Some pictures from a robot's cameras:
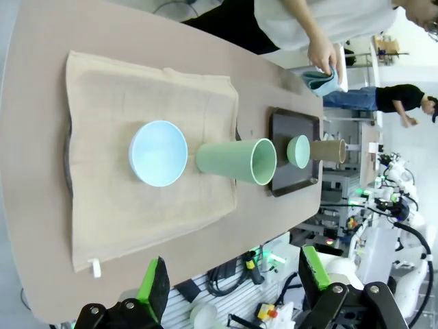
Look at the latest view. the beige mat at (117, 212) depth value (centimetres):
42.6
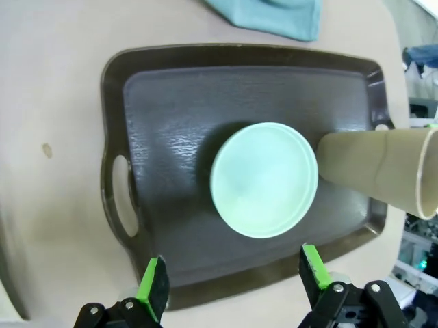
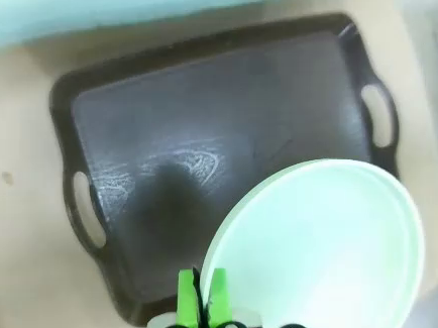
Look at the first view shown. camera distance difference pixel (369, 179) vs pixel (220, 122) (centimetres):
140.5
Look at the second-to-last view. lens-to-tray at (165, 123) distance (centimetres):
24.6
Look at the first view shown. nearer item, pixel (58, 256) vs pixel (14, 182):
pixel (14, 182)
